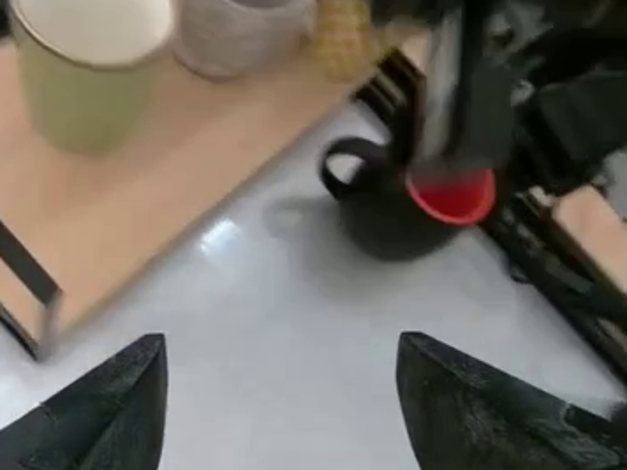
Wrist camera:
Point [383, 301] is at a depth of 53 centimetres.
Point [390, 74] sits 63 centimetres from the camera.
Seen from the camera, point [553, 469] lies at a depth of 7 centimetres.
